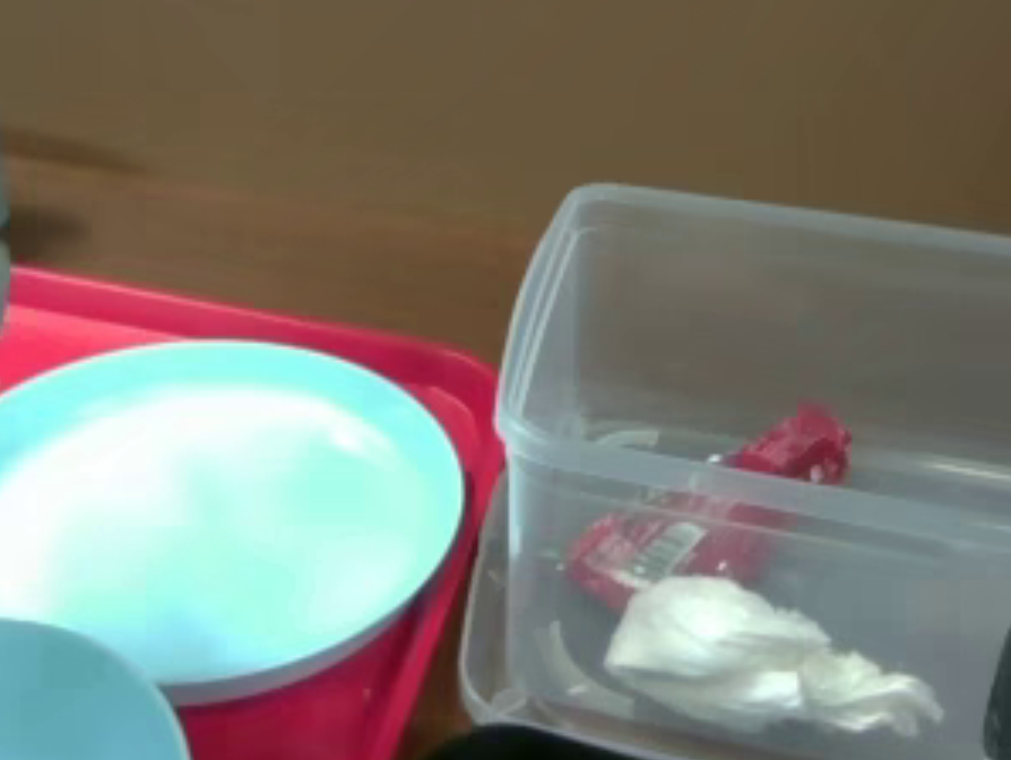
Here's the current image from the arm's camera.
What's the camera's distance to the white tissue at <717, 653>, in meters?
0.295 m
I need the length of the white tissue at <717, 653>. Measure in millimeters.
71 mm
